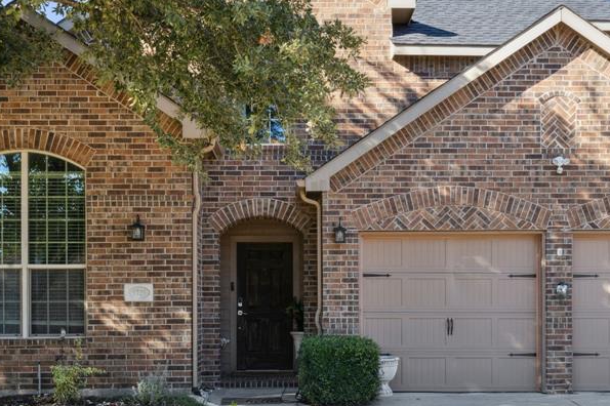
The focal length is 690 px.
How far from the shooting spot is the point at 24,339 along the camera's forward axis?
9.48 meters

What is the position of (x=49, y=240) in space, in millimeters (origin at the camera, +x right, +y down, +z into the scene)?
(-3555, 529, 9716)

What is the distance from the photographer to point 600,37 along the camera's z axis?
33.5 ft

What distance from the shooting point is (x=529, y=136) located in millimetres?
10266

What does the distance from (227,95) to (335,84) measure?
130cm

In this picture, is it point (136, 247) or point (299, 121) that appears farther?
point (299, 121)

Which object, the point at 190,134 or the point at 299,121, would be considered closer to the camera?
the point at 190,134

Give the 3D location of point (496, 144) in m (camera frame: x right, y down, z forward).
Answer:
(2.83, -0.86, 10.26)

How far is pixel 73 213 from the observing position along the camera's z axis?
9.79m

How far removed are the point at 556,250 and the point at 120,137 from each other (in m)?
6.51

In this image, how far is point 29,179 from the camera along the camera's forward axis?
9.76m

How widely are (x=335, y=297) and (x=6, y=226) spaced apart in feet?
15.5

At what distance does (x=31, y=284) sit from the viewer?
31.7 ft

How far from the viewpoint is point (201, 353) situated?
35.3ft

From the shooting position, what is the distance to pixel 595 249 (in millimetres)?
10321

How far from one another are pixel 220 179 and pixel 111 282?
2.74m

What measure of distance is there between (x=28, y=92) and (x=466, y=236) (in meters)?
6.61

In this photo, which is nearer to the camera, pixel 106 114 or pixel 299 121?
pixel 106 114

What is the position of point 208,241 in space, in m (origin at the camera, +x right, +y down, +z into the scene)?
(-1.58, 0.64, 11.36)

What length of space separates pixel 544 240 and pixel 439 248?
1.55 metres

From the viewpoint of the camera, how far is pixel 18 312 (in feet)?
31.5
